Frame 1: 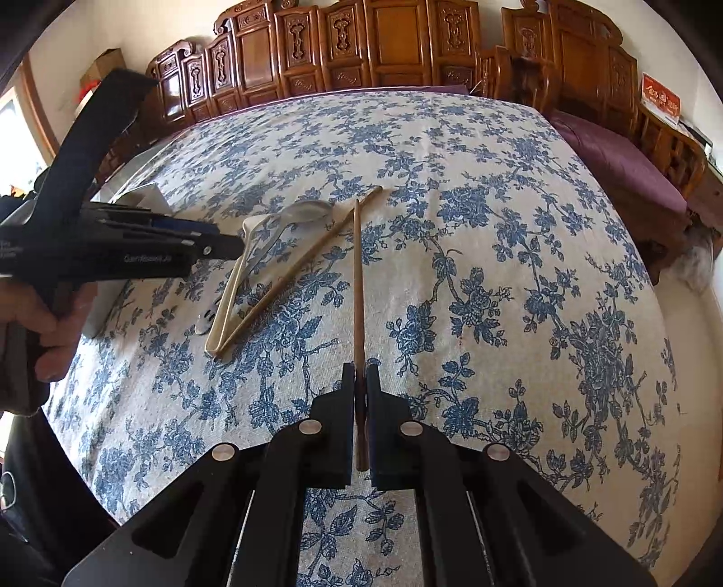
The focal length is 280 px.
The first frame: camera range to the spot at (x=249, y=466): 2.7 inches
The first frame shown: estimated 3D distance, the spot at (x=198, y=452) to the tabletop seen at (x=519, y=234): 11.3 inches
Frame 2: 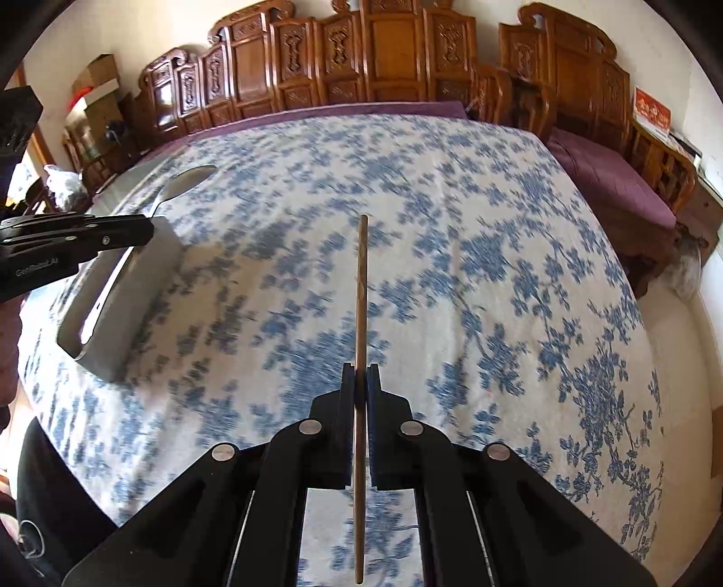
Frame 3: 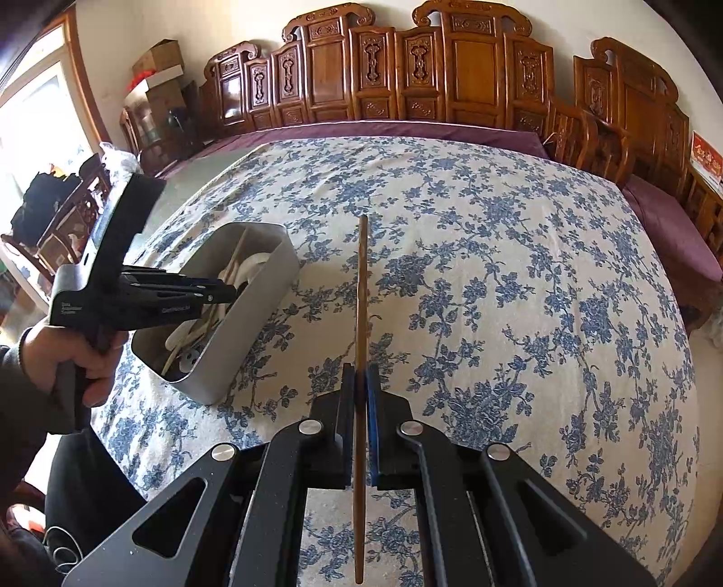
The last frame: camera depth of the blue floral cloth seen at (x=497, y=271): 11.3 inches
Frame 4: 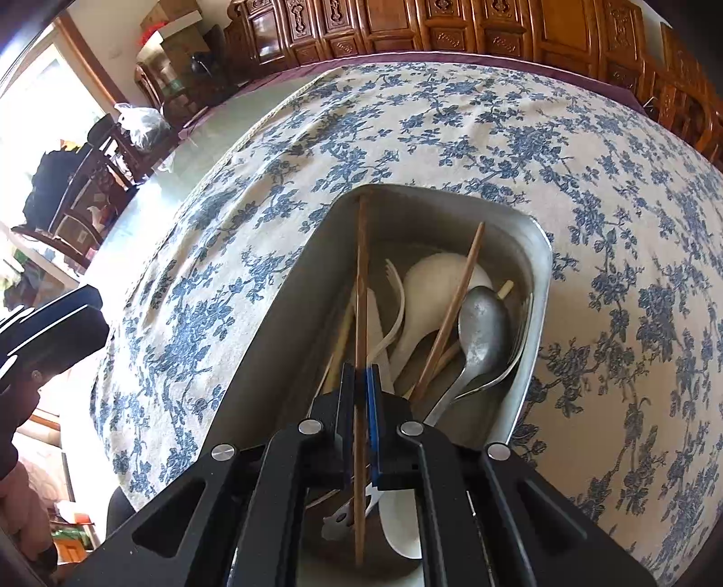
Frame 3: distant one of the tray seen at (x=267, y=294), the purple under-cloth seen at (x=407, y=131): The purple under-cloth
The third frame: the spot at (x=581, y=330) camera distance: 8.8 inches
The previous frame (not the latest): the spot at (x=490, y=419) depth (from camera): 7.6 inches
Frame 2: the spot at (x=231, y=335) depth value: 8.9 inches
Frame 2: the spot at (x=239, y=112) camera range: 43.6 inches
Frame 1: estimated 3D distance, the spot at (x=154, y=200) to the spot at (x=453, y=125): 17.0 inches
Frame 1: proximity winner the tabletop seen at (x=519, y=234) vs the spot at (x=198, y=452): The spot at (x=198, y=452)
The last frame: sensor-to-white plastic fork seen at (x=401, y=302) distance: 6.1 inches
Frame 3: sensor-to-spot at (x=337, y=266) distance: 12.7 inches
